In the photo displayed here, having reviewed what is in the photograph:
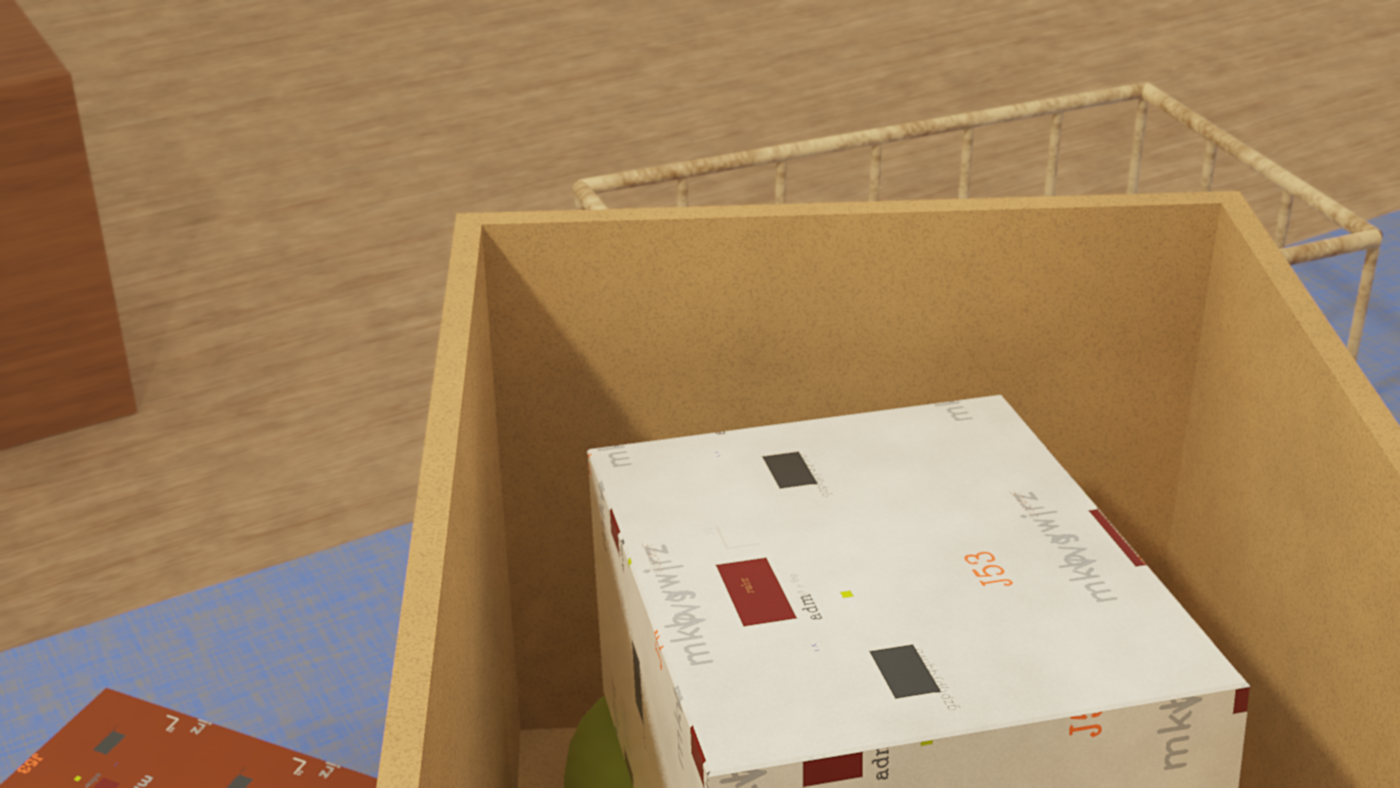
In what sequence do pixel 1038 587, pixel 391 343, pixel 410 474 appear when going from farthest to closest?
pixel 391 343 > pixel 410 474 > pixel 1038 587

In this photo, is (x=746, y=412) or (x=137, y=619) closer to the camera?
(x=746, y=412)

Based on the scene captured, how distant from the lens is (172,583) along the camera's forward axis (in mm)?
2166

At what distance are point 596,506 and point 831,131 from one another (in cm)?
272.7

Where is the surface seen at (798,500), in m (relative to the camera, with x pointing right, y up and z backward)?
(0.029, -0.032, -0.552)

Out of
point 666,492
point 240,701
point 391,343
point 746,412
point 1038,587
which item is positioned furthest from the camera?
point 391,343

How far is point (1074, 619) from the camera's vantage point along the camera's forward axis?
1.607ft

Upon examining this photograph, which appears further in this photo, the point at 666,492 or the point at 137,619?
the point at 137,619

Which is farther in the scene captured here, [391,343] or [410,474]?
[391,343]

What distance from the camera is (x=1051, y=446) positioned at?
662mm

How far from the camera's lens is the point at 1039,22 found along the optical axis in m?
3.69

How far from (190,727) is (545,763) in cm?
14.3

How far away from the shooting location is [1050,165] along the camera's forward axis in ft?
2.85

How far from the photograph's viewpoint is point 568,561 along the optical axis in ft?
2.22

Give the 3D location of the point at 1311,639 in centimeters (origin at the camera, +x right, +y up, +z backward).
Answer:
(17.9, -7.2, -54.5)

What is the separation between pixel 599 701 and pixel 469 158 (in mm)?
2605

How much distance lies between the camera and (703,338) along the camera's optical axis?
631 mm

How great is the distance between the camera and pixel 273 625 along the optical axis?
30.67 inches

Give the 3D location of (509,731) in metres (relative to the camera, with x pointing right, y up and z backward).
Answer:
(-0.067, -0.119, -0.658)

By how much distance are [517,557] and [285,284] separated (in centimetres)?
219.5

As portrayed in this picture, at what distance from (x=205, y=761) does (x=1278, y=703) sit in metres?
0.34

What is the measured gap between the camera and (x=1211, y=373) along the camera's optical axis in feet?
2.07

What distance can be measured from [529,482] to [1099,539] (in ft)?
0.72
